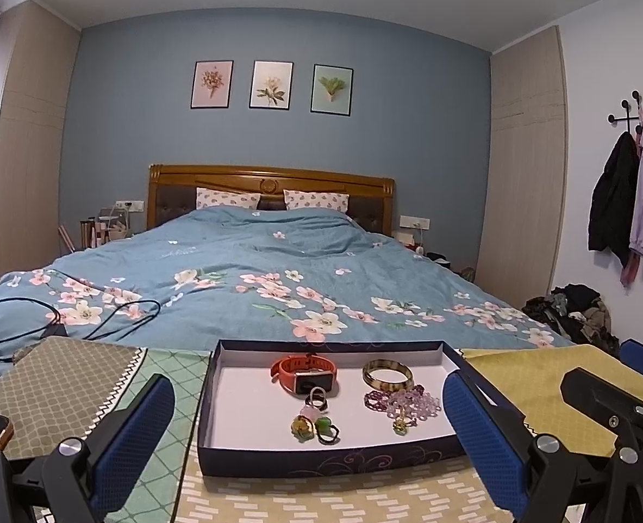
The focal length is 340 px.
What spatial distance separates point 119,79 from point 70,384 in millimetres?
2753

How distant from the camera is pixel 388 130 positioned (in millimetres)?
2386

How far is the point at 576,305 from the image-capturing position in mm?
1363

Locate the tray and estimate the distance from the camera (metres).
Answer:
(332, 463), 0.219 metres

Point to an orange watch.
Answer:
[305, 373]

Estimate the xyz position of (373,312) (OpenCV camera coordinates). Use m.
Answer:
(0.140, 0.135, 0.883)

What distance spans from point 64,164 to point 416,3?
3036 millimetres

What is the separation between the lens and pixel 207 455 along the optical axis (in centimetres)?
20.0

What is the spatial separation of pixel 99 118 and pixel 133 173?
61.3 cm

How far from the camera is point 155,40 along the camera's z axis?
201.8cm

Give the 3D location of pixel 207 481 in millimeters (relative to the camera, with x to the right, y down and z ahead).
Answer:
(-84, 162, 199)

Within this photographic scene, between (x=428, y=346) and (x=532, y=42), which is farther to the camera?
(x=532, y=42)

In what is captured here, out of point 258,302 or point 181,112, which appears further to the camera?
point 181,112

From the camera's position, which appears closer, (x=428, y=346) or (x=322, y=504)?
(x=322, y=504)

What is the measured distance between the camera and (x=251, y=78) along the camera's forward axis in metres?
2.197

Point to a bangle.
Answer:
(387, 376)

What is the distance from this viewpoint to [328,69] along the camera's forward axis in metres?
2.242

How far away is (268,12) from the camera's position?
2091 mm

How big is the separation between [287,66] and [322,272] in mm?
1826

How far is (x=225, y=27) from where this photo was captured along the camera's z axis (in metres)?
2.077
